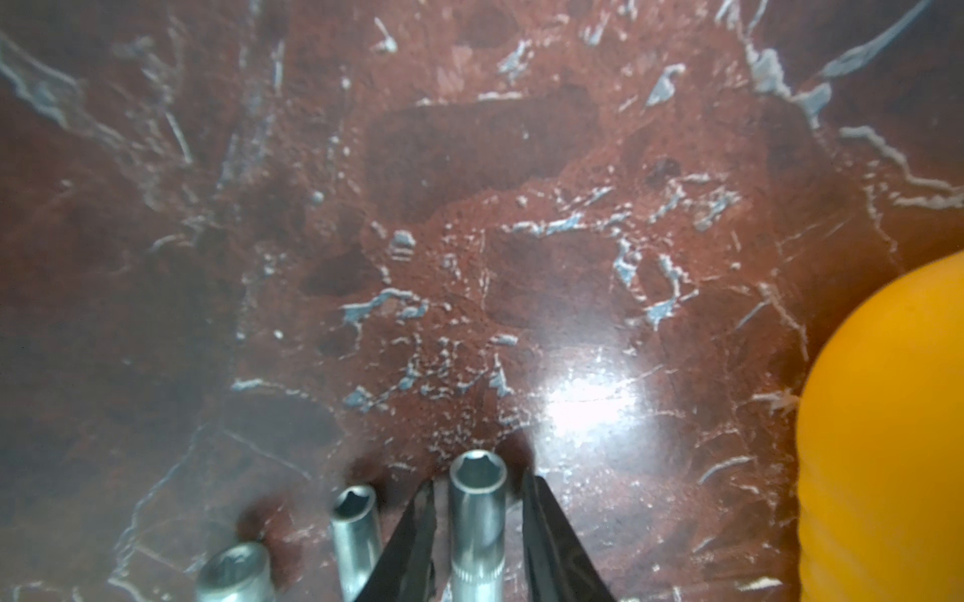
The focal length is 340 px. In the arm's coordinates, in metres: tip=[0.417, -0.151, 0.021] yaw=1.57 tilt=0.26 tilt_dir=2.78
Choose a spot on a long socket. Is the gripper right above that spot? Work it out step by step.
Long socket: at (477, 473)
Going straight down, the gripper lands at: (481, 491)
Error right in the picture ≈ -0.001 m
Error up in the picture ≈ 0.009 m
Picture right, in the arm's axes = (cos(yaw), sin(yaw)) = (cos(1.57), sin(1.57)) = (0.001, 1.000)
Picture up, in the arm's axes = (-sin(yaw), cos(yaw)) = (-1.000, 0.001)
Move = error right × picture right + error up × picture up = -0.001 × (0.001, 1.000) + 0.009 × (-1.000, 0.001) = (-0.009, -0.001) m
New position = tip + move = (0.417, -0.151) + (-0.009, -0.001) = (0.408, -0.152) m
Length of the move = √((-0.009)² + (-0.001)²) = 0.009 m
Lined up (within 0.02 m)? 0.009 < 0.02, so yes
